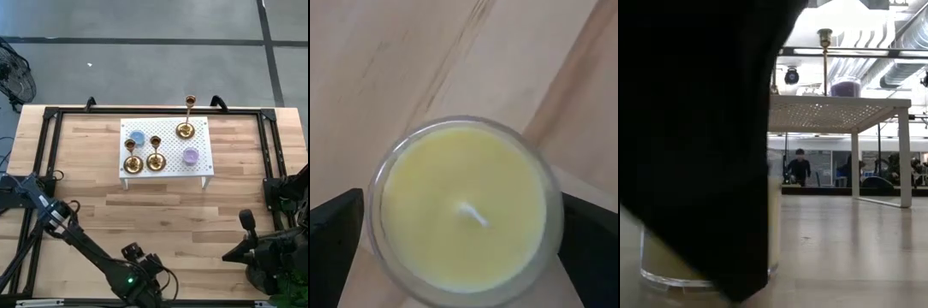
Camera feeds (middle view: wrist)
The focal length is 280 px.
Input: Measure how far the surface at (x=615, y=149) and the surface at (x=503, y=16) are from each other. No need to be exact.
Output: ~7 cm
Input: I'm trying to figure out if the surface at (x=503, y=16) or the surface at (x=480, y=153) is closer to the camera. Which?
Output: the surface at (x=480, y=153)
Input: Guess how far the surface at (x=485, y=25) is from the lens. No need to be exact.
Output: ~12 cm
